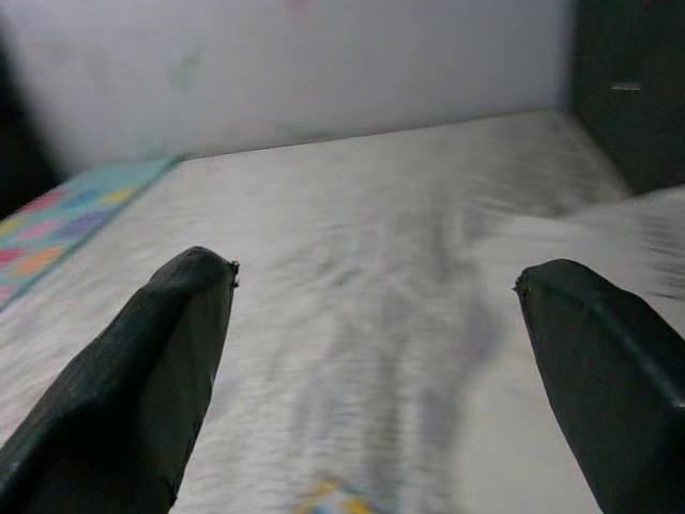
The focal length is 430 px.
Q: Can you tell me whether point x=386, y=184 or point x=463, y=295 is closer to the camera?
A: Closer: point x=463, y=295
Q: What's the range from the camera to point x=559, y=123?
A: 1.070 m from the camera.
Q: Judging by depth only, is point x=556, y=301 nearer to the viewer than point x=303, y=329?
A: yes
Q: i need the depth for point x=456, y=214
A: I'd say 0.853 m.
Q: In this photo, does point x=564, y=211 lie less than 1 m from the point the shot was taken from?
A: yes
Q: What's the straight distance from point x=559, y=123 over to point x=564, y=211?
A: About 0.395 m apart.
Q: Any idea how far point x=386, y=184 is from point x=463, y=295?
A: The distance is about 0.424 m.
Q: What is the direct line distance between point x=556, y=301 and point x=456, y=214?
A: I get 0.792 m.
